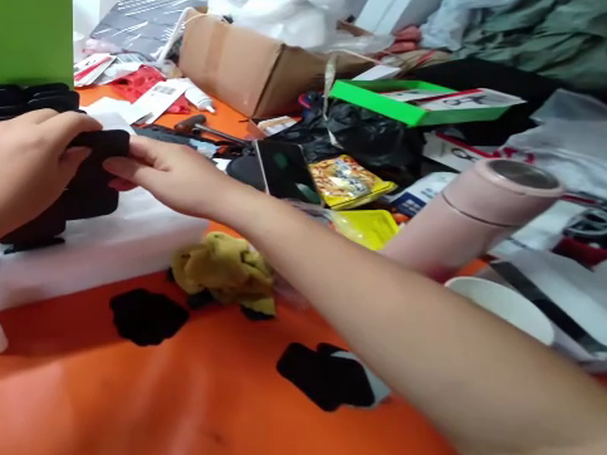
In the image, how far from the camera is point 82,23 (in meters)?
0.91

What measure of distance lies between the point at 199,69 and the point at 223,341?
0.71 m

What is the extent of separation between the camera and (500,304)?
1.790 feet

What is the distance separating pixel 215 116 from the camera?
2.630ft

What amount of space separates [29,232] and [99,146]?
126 millimetres

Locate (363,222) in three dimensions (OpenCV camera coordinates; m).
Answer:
(0.074, -0.014, 0.645)

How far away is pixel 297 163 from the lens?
802 millimetres

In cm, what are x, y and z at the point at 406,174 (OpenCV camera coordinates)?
(15.5, -11.8, 76.7)

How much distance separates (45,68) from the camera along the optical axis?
36.6 centimetres

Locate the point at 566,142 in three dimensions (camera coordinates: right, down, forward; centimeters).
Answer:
(48.8, -24.5, 106.7)

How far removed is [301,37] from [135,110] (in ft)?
1.17

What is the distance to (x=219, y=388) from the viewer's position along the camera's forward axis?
1.432 ft

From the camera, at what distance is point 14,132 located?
17.7 centimetres

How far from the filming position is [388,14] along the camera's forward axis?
6.483 ft

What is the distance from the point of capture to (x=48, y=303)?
16.30 inches
